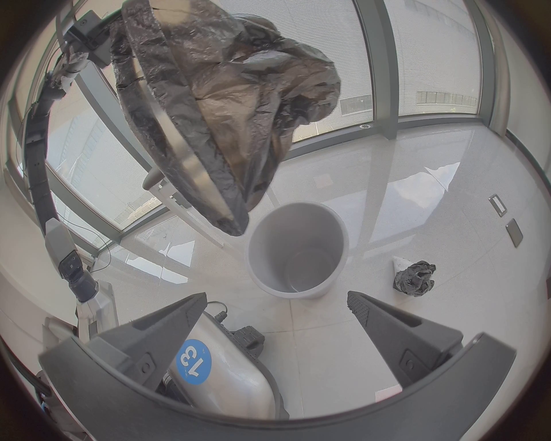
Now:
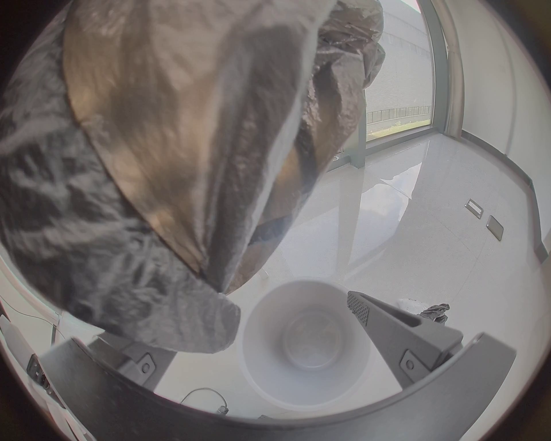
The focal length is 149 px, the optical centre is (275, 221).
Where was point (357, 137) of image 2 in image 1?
[389, 109]
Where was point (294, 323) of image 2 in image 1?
[298, 255]
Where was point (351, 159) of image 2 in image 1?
[382, 130]
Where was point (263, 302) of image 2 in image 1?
[272, 215]
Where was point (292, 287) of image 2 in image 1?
[295, 207]
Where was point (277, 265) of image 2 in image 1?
hidden
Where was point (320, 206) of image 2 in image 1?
[343, 167]
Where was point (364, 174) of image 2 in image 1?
[395, 147]
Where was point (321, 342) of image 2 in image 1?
[316, 275]
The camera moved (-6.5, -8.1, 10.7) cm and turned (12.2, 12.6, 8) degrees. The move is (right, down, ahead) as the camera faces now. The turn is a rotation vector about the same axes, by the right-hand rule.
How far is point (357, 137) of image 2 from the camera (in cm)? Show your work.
Same point in image 1: (389, 109)
Lens distortion: too large to triangulate
Depth by eye ≈ 71.5 cm
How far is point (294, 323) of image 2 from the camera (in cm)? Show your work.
Same point in image 1: (298, 255)
Lens distortion: too large to triangulate
Depth by eye ≈ 39.9 cm
